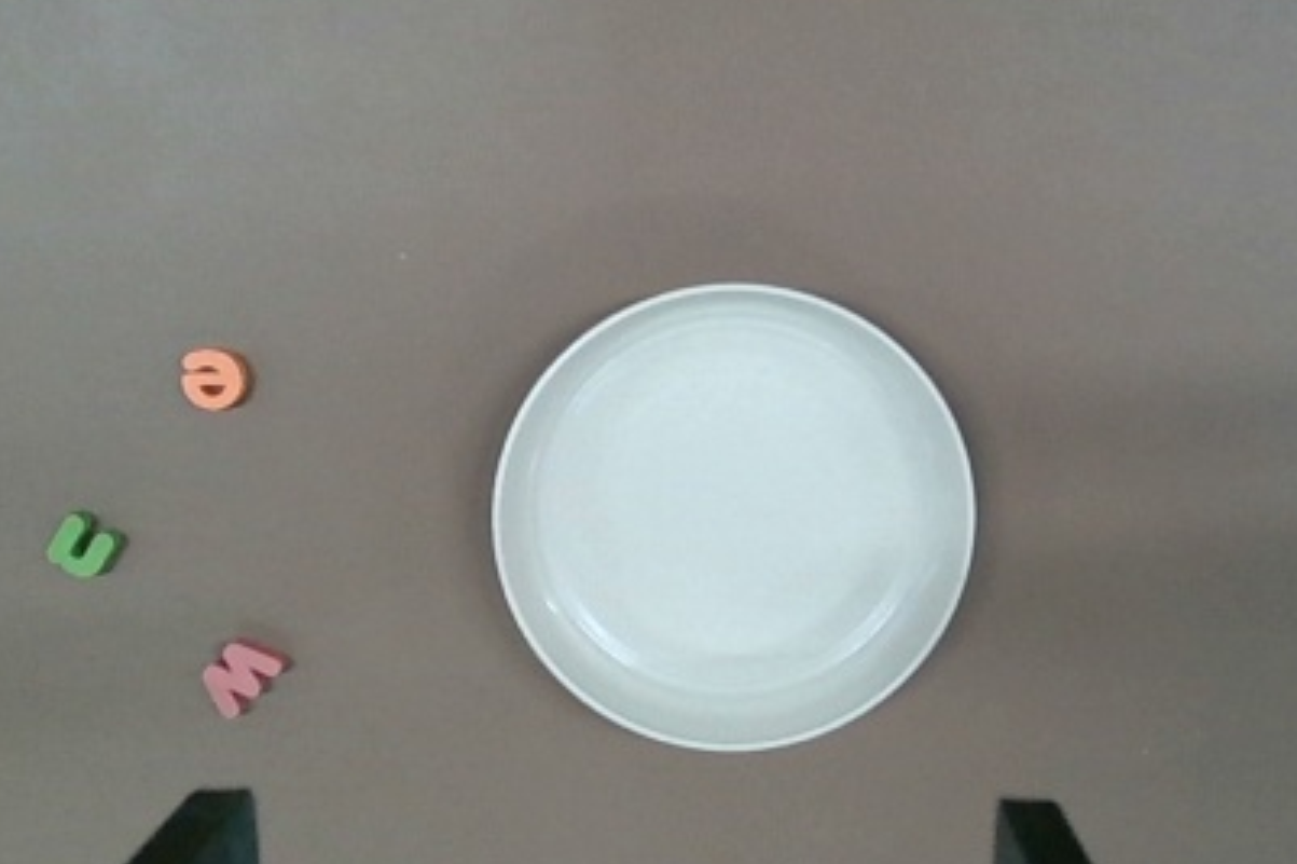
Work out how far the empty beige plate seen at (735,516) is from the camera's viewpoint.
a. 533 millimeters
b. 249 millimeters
a.
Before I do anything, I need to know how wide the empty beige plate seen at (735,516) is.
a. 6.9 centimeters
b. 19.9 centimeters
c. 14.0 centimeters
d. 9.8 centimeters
b.
